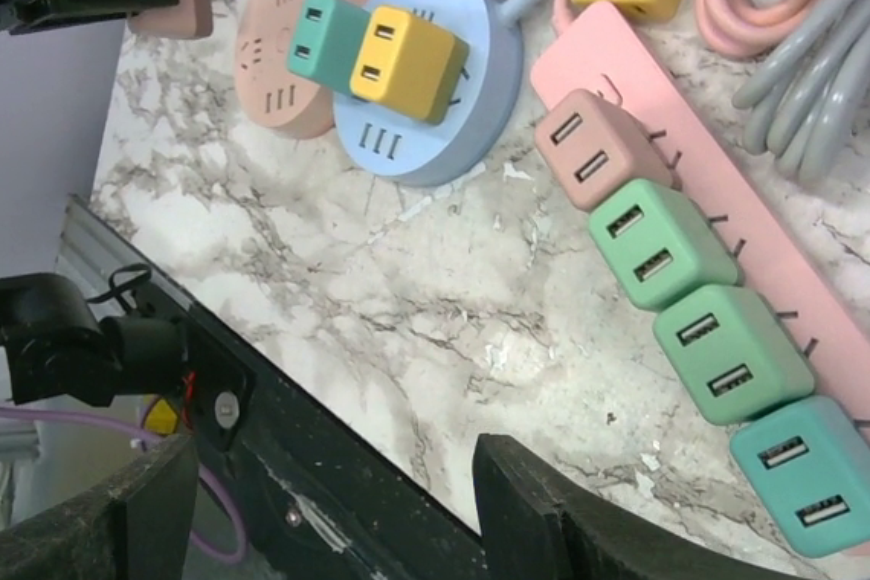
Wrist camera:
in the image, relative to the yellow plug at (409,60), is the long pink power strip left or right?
right
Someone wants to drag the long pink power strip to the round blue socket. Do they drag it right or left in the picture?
left
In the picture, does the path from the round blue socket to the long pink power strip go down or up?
up
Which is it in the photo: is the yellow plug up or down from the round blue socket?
up
